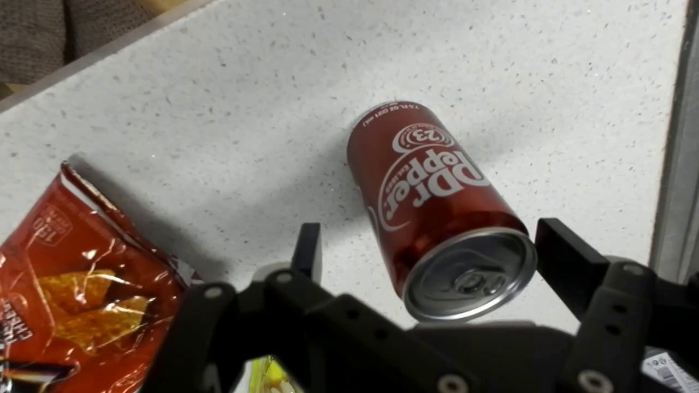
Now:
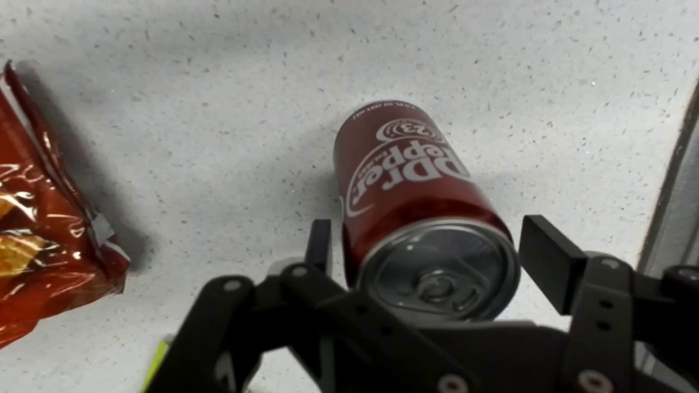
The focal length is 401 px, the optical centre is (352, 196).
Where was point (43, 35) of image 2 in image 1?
[81, 128]
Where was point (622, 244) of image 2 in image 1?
[647, 144]
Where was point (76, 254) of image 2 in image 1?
[173, 299]
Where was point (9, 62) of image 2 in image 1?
[63, 162]
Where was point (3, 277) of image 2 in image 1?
[126, 335]
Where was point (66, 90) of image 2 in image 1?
[115, 167]
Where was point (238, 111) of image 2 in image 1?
[266, 139]
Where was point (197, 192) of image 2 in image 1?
[250, 215]
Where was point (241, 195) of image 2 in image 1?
[288, 206]
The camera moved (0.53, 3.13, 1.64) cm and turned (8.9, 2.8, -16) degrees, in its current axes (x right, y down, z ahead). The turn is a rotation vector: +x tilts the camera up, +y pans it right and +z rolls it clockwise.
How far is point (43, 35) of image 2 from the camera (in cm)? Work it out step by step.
Same point in image 1: (81, 128)
Lens distortion: small
With the camera's turn undone = (81, 128) rotated by (-8.9, -2.8, 16) degrees = (81, 114)
Shift in y = 114 - 35 = 79 px
Pixels from centre = 114 - 196 = -82 px
Depth = (focal length · move down - pixels from centre · move ahead) / shift = (401 · 3.13 - (-82) · 1.64) / 79 = (1255.13 - (-134.48)) / 79 = 1389.61 / 79 = 17.6 cm
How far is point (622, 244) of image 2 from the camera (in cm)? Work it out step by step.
Same point in image 1: (647, 144)
Lens distortion: small
With the camera's turn undone = (647, 144) rotated by (-8.9, -2.8, 16) degrees = (614, 285)
Shift in y = 285 - 244 = 41 px
Pixels from centre = 285 - 196 = 89 px
Depth = (focal length · move down - pixels from centre · move ahead) / shift = (401 · 3.13 - 89 · 1.64) / 41 = (1255.13 - 145.96) / 41 = 1109.17 / 41 = 27.1 cm
